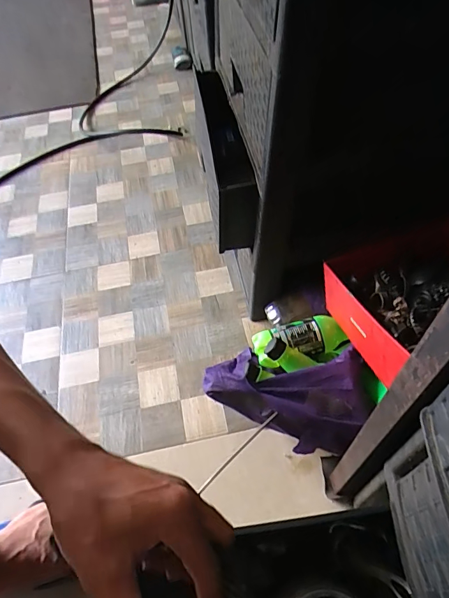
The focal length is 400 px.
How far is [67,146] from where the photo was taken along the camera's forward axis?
104.7 cm

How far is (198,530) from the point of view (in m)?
0.27

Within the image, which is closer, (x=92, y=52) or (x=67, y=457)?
(x=67, y=457)

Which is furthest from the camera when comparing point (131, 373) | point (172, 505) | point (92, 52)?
point (92, 52)

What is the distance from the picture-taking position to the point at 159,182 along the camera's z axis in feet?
3.14

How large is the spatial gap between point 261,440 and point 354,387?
0.18m

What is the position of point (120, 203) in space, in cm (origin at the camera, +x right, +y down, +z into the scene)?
(-24.0, -22.1, 93.0)

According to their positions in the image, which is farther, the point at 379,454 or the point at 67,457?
the point at 379,454

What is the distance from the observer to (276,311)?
64.9 cm

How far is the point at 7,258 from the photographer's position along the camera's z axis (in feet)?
2.83

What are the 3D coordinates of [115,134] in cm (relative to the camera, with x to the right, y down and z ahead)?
(-27.8, -42.0, 103.1)

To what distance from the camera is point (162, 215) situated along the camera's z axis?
895 mm

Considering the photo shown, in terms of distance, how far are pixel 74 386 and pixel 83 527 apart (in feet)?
1.52

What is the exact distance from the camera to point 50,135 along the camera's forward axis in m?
1.13

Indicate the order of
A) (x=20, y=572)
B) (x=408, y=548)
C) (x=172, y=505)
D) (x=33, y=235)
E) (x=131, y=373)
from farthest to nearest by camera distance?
(x=33, y=235) > (x=131, y=373) > (x=20, y=572) > (x=408, y=548) > (x=172, y=505)

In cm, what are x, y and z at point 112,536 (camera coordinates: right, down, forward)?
(-6.6, 14.1, 23.9)

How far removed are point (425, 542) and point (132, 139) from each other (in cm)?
104.7

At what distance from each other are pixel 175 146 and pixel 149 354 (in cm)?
60.5

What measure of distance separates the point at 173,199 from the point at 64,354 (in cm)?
42.3

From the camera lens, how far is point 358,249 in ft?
1.88

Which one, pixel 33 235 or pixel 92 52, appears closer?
pixel 33 235

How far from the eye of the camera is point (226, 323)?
2.386 feet

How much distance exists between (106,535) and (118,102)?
1.17 metres
